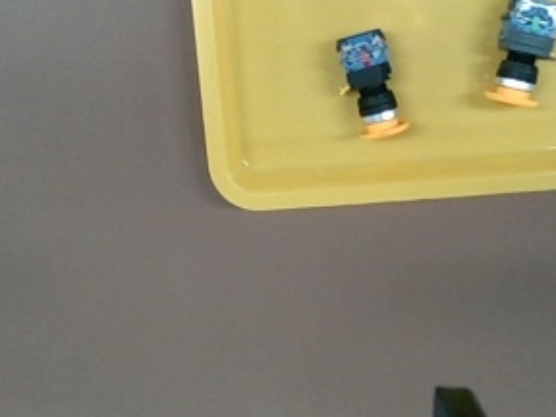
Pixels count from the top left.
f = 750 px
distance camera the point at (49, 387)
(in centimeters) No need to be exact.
Roughly 64 cm

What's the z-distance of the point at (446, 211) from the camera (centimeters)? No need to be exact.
Roughly 59 cm

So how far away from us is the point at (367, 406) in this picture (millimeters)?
Roughly 635 mm

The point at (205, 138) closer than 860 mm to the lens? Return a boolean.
True

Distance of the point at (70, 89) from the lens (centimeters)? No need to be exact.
Roughly 57 cm

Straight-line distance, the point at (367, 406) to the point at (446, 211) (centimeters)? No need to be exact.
Roughly 18 cm

